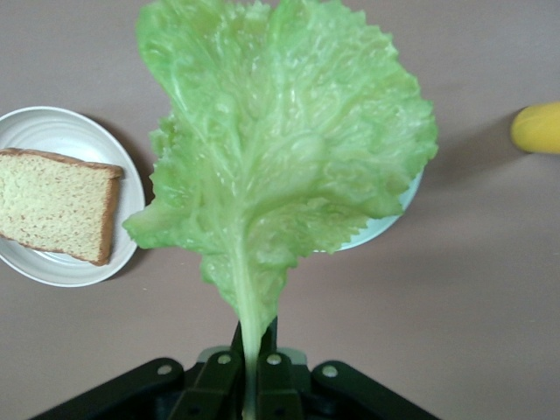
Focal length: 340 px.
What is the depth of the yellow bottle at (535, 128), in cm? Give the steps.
Real size ~ 4.4 cm
Endpoints: (535, 105), (535, 151)
Size in pixels = 151 - 105 = 46 px
Distance from the camera = focal length * real size / size in pixels = 340 * 4.4 / 46 = 32.5 cm
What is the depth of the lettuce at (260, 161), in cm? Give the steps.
Real size ~ 9.7 cm
Endpoints: (145, 63), (349, 237)
Size in pixels = sqrt((349 - 145)**2 + (237 - 63)**2) = 268 px
Distance from the camera = focal length * real size / size in pixels = 340 * 9.7 / 268 = 12.3 cm
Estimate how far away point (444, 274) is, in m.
0.383
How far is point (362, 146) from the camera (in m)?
0.116
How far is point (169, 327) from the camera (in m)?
0.418
